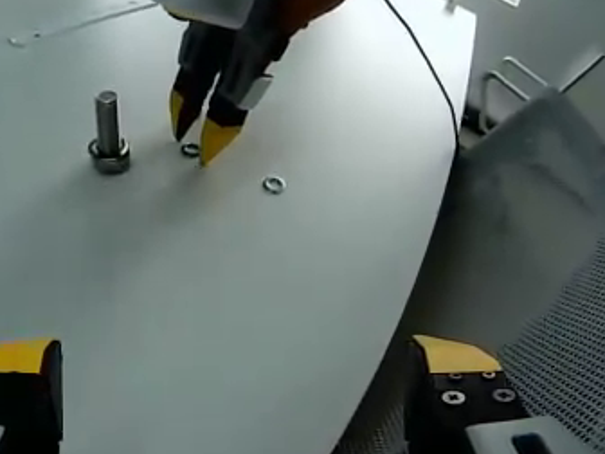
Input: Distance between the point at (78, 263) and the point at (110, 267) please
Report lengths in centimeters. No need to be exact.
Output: 2 cm
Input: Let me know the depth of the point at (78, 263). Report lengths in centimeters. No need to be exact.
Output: 22 cm
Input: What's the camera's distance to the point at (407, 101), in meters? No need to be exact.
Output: 0.53 m
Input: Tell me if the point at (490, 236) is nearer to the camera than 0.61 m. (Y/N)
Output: Y
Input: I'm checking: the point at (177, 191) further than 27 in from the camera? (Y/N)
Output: N
